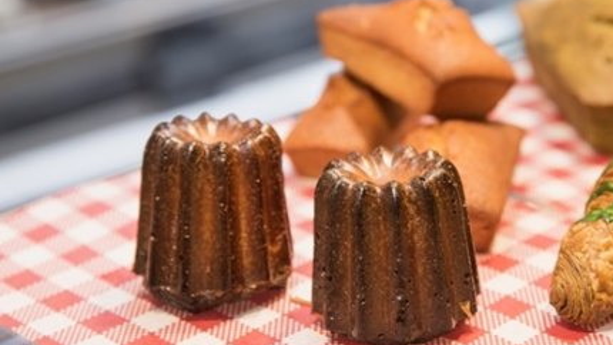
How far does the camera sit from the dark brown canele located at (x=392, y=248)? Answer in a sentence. The dark brown canele located at (x=392, y=248) is at a depth of 643 mm.
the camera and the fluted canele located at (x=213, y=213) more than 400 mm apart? yes
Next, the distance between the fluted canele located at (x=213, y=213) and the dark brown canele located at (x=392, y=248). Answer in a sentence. The distance separating the fluted canele located at (x=213, y=213) and the dark brown canele located at (x=392, y=248) is roughly 61 mm.
